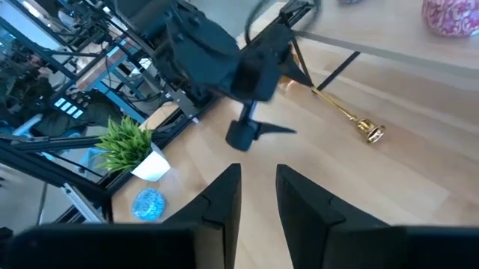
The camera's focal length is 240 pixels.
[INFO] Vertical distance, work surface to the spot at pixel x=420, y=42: 15 cm
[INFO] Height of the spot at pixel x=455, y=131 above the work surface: 0 cm
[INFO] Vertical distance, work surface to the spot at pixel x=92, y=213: 4 cm
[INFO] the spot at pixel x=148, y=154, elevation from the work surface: 7 cm
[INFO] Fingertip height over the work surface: 25 cm
